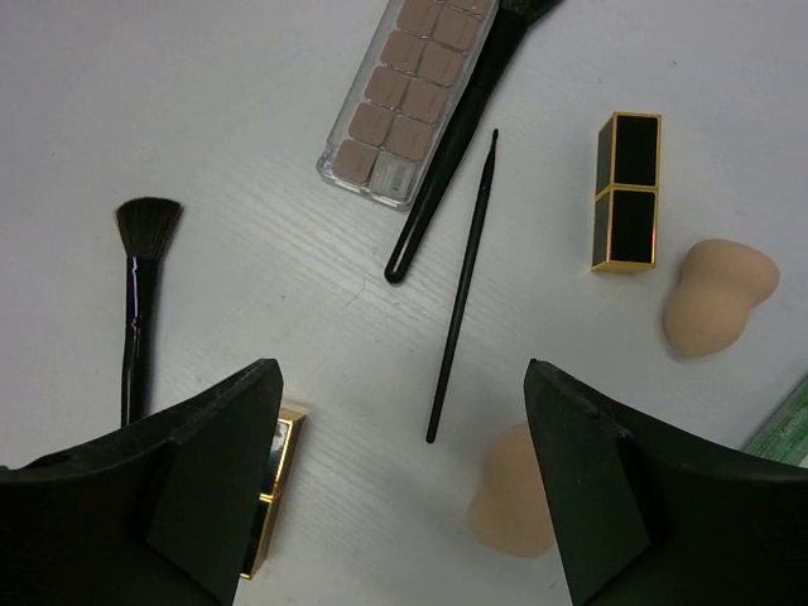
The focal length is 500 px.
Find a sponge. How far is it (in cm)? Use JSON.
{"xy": [713, 297], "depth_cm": 21.6}
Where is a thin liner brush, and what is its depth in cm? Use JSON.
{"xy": [463, 285], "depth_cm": 24.8}
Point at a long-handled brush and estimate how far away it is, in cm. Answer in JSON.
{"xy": [442, 177], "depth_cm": 24.7}
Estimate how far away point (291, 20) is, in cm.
26.7
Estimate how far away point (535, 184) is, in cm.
25.3
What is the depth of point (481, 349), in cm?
24.7
